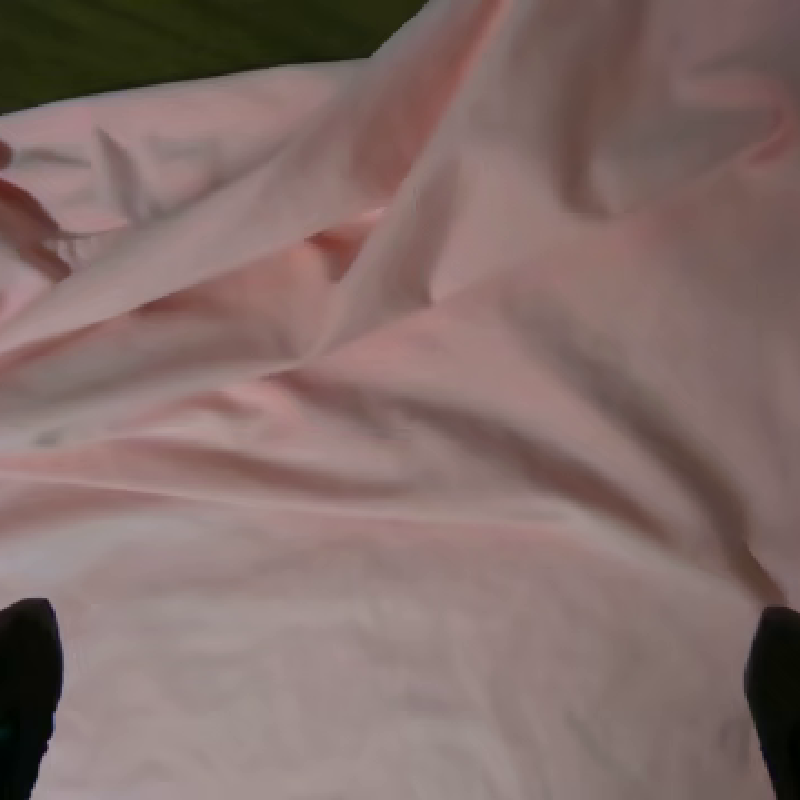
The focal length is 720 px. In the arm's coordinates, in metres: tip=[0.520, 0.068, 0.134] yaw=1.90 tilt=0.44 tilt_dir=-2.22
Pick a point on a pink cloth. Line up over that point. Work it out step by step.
Pink cloth: at (358, 367)
Where the gripper would land: (518, 476)
Offset right in the picture ≈ -0.054 m
Offset up in the picture ≈ 0.034 m
Picture right, in the arm's axes = (cos(yaw), sin(yaw)) = (cos(1.90), sin(1.90)) = (-0.323, 0.946)
Picture up, in the arm's axes = (-sin(yaw), cos(yaw)) = (-0.946, -0.323)
Move = offset right * picture right + offset up * picture up = -0.054 * (-0.323, 0.946) + 0.034 * (-0.946, -0.323) = (-0.015, -0.062) m
Goal = tip + move = (0.520, 0.068) + (-0.015, -0.062) = (0.505, 0.006) m
Length of the move = sqrt((-0.015)^2 + (-0.062)^2) = 0.064 m
Already lined up (within 0.02 m)? 0.064 >= 0.02, so no
